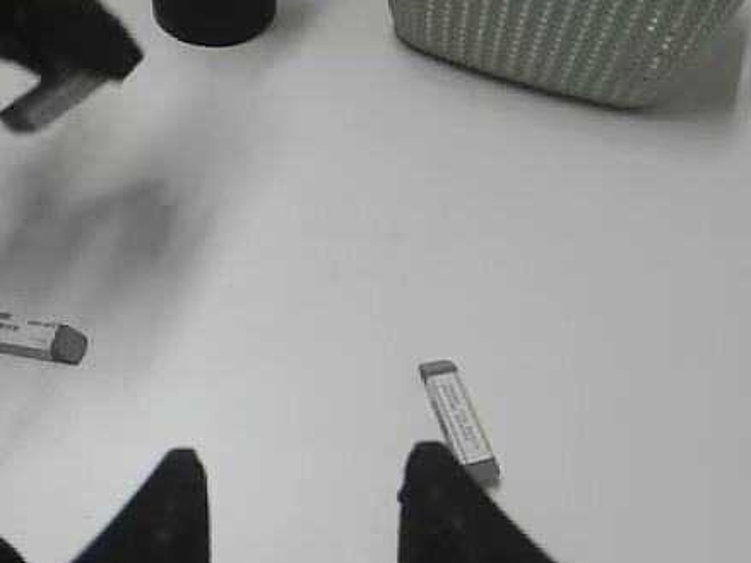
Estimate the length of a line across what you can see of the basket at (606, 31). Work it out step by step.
Physical size ≈ 17.1 cm
Opposite edges: (399, 33), (717, 33)
Size in pixels = 717 - 399 = 318 px
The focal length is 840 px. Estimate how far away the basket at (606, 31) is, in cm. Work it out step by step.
Distance = focal length × physical size / size in pixels = 840 × 17.1 / 318 = 45.2 cm
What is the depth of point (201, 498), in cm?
10.4
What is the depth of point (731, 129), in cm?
48.0
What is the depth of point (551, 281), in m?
0.411
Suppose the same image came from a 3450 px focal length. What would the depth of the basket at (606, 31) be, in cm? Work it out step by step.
Distance = focal length × physical size / size in pixels = 3450 × 17.1 / 318 = 185.5 cm
